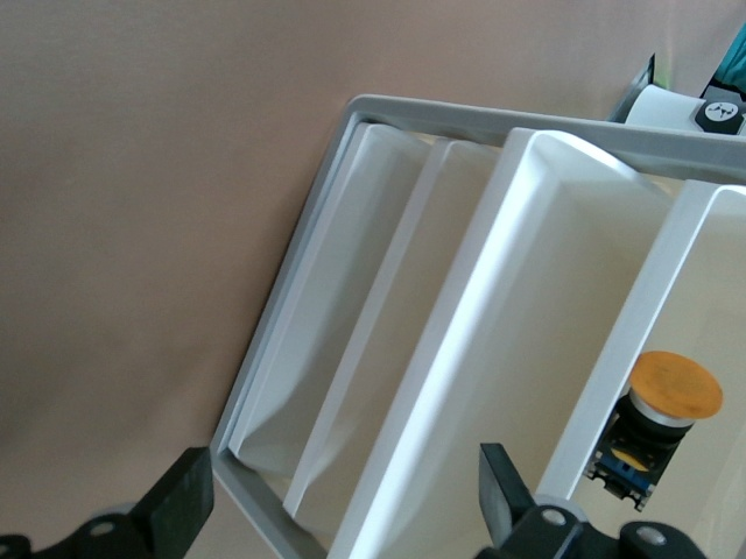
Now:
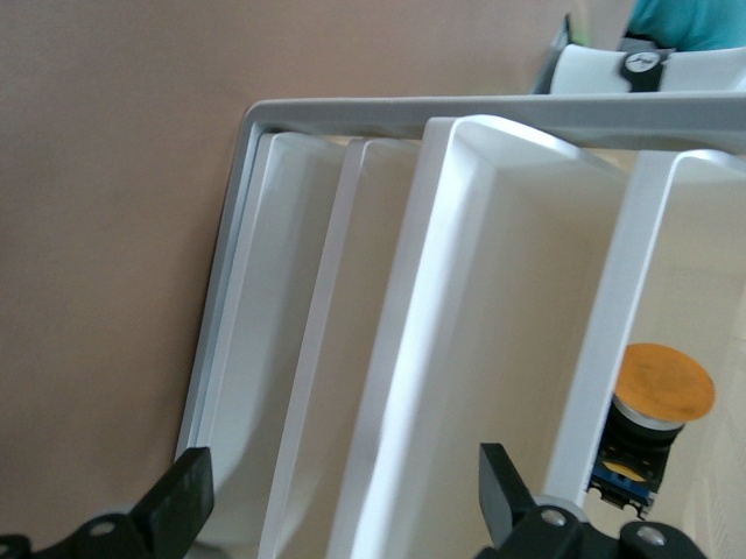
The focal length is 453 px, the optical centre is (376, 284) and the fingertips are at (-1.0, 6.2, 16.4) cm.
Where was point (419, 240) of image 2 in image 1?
[483, 234]
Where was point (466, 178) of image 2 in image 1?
[533, 186]
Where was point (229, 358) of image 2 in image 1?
[295, 311]
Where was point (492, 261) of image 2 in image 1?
[541, 264]
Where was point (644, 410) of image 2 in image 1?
[655, 403]
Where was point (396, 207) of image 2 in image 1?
[465, 205]
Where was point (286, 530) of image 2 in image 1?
[321, 463]
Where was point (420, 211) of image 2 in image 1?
[488, 209]
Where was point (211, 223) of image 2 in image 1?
[301, 192]
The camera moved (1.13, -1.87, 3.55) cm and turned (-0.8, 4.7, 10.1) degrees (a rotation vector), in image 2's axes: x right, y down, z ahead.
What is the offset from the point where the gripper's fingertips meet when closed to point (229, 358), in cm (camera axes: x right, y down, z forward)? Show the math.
In image 1: (295, 311)
Lens distortion: small
Without the rotation = (295, 311) rotated by (0.8, -4.7, -10.1) degrees = (262, 322)
Parallax in y = 322 − 358 = -36 px
Pixels from centre = 322 − 284 = 38 px
Depth = (focal length × move down − pixels from centre × move ahead) / parallax = (453 × (-1.87) − 38 × 3.55) / (-36) = (-847.11 − 134.9) / (-36) = -982.01 / (-36) = 27.3 cm
Right of the camera = (x − centre x) × depth / focal length = (229 − 376) × 27.3 / 453 = -8.9 cm
Down from the camera = (y − centre y) × depth / focal length = (358 − 284) × 27.3 / 453 = 4.5 cm
From the fingertips = (right, down, depth) − fingertips = (-8.9, 4.5, 27.3) − (-1.0, 6.2, 16.4) = (-7.9, -1.7, 10.9) cm
Would closing now pinch that exact spot? no
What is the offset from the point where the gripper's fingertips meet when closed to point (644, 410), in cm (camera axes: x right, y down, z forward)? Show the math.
In image 1: (655, 403)
Lens distortion: small
Without the rotation = (655, 403) rotated by (0.8, -4.7, -10.1) degrees = (620, 346)
Parallax in y = 346 − 410 = -64 px
Pixels from centre = 346 − 284 = 62 px
Depth = (focal length × move down − pixels from centre × move ahead) / parallax = (453 × (-1.87) − 62 × 3.55) / (-64) = (-847.11 − 220.1) / (-64) = -1067.21 / (-64) = 16.7 cm
Right of the camera = (x − centre x) × depth / focal length = (644 − 376) × 16.7 / 453 = 9.9 cm
Down from the camera = (y − centre y) × depth / focal length = (410 − 284) × 16.7 / 453 = 4.6 cm
From the fingertips = (right, down, depth) − fingertips = (9.9, 4.6, 16.7) − (-1.0, 6.2, 16.4) = (10.9, -1.6, 0.3) cm
Would closing now pinch that exact spot? no
